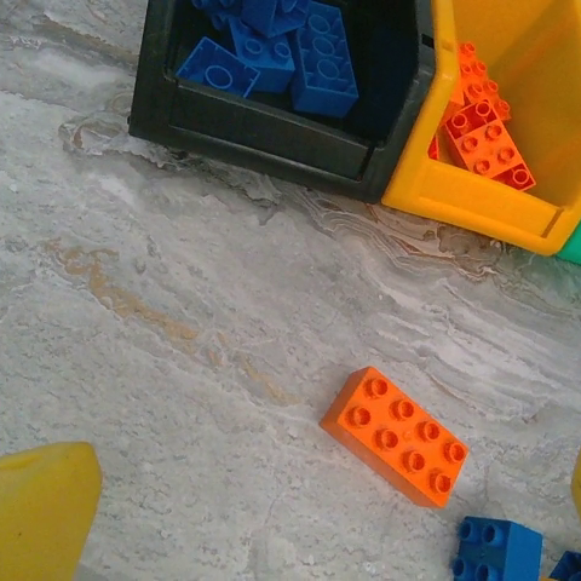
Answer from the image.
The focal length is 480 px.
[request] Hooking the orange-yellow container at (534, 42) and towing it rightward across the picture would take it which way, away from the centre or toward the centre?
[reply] Away from the centre.
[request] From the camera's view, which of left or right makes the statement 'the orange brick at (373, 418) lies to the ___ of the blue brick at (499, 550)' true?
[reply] Left.
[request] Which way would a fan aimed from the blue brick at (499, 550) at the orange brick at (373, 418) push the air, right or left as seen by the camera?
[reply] Left.
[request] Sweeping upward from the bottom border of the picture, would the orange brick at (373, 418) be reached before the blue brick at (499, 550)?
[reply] No.
